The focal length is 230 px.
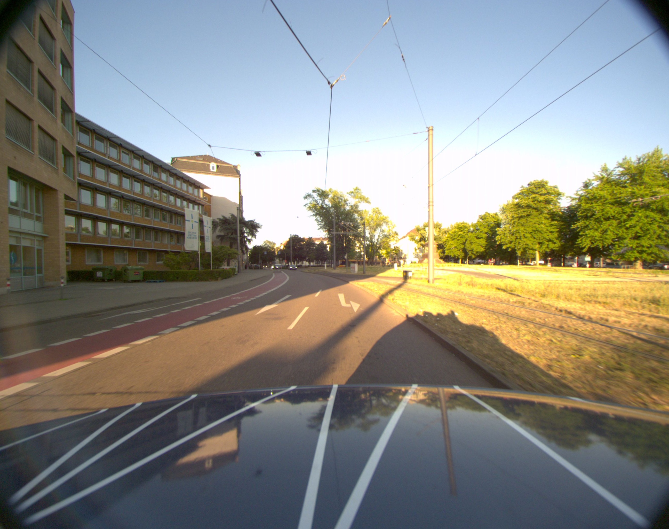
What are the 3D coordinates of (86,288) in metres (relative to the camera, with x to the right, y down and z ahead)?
(-17.30, 1.50, 16.31)

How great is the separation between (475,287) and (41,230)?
28.8 meters

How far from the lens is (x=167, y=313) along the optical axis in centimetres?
905

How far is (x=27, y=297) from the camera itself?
12128 mm

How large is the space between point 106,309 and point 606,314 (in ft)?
59.0

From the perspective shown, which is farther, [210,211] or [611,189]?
[210,211]

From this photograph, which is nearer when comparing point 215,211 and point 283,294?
point 283,294

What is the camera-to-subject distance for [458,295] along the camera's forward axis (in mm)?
11780

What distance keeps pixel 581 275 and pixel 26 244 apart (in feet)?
146

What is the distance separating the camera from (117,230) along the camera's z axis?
92.8 ft

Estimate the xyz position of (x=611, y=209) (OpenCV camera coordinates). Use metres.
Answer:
(37.66, -7.91, 32.08)

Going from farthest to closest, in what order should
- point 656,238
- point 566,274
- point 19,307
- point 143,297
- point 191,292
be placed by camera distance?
1. point 656,238
2. point 566,274
3. point 191,292
4. point 143,297
5. point 19,307

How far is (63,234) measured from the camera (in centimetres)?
1686

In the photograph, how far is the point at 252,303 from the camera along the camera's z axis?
11014 millimetres

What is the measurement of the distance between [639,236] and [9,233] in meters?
61.6

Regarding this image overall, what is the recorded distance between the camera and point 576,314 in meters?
7.11

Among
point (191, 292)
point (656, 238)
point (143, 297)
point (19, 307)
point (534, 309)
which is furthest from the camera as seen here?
point (656, 238)

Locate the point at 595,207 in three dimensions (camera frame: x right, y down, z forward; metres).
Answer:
(36.73, -8.37, 33.27)

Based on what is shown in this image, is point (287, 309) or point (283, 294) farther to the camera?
point (283, 294)

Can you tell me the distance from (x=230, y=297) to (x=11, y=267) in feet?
37.4

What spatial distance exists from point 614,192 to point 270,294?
47.5 m

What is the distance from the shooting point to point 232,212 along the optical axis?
4985 cm

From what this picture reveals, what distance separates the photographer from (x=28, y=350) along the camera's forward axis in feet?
17.3
